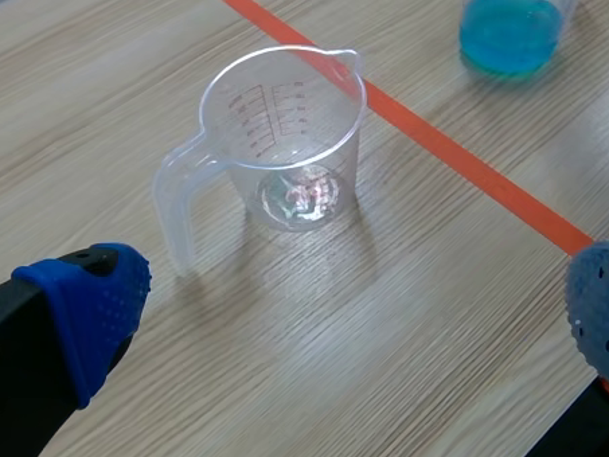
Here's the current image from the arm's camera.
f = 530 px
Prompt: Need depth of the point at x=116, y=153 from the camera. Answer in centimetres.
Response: about 41.0 centimetres

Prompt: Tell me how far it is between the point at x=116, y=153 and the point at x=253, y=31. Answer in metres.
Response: about 0.167 metres

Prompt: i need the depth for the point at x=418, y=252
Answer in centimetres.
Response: about 33.5 centimetres

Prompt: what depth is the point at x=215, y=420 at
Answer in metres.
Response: about 0.290 metres

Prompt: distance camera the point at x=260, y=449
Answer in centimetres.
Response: about 28.0 centimetres

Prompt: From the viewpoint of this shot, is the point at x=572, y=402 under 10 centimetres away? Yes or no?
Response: no

